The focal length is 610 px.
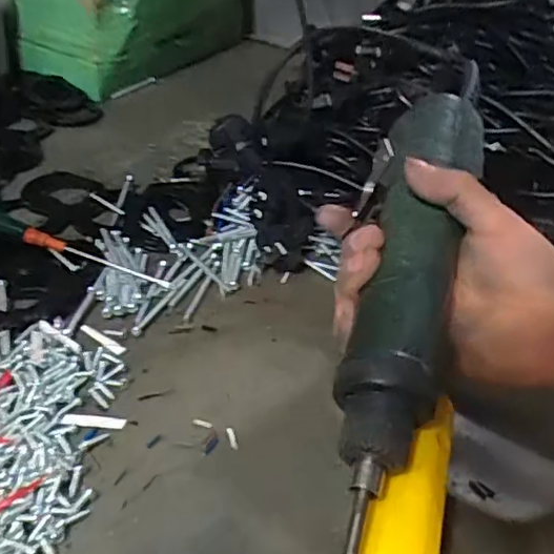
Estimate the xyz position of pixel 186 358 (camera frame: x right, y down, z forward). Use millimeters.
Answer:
(-52, 48, 354)

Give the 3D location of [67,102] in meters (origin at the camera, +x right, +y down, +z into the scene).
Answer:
(-0.229, -0.191, 0.673)

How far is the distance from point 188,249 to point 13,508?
210mm

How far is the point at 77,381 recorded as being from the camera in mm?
331

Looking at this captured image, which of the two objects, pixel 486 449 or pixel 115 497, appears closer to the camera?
pixel 115 497

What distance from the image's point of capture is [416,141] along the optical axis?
32.8 cm

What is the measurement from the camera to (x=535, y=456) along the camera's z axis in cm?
31.7

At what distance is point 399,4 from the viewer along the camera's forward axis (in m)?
0.730

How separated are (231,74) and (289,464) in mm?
723

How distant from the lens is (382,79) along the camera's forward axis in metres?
0.568

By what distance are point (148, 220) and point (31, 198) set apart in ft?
0.353

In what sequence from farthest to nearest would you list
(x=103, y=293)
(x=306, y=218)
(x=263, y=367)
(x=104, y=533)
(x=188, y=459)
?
(x=306, y=218) → (x=103, y=293) → (x=263, y=367) → (x=188, y=459) → (x=104, y=533)

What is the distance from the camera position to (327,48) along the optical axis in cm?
63.4

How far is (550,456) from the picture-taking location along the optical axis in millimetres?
318

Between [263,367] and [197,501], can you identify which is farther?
[263,367]

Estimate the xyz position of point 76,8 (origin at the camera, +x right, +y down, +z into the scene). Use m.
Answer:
(-0.239, -0.318, 0.733)

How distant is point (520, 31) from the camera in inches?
24.91

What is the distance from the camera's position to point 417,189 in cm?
28.5

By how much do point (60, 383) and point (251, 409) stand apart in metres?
0.104

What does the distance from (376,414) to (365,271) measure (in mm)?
68

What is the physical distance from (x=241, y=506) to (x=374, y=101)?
1.279 ft

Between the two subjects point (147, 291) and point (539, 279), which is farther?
point (147, 291)

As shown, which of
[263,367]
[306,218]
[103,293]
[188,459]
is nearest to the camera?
[188,459]
